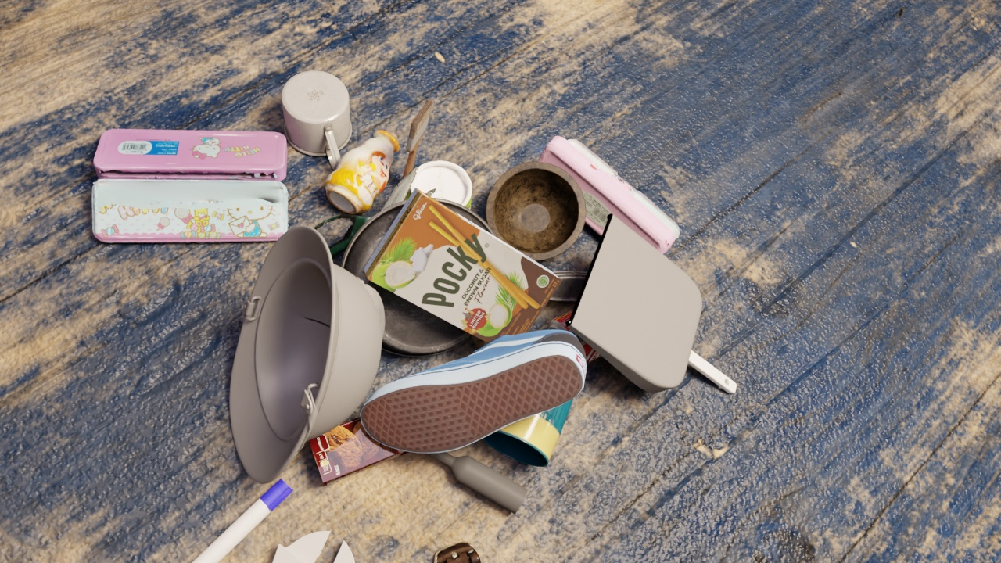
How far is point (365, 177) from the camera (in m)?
0.848
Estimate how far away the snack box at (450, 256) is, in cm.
76.1
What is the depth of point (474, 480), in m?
0.766
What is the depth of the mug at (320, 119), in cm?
88.8
